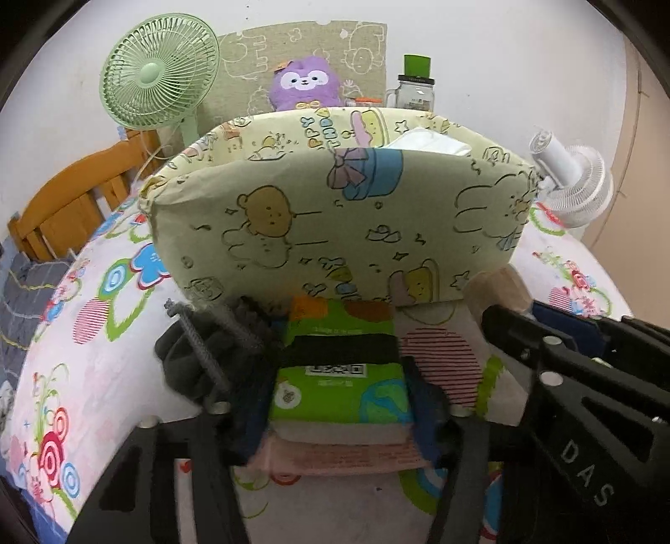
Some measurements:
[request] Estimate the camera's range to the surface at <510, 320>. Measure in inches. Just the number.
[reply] 3.6
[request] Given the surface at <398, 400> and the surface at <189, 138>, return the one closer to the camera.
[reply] surface at <398, 400>
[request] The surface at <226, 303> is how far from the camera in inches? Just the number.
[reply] 5.1
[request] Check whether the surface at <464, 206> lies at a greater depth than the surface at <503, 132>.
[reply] No
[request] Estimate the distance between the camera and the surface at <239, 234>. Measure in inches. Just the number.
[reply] 3.9
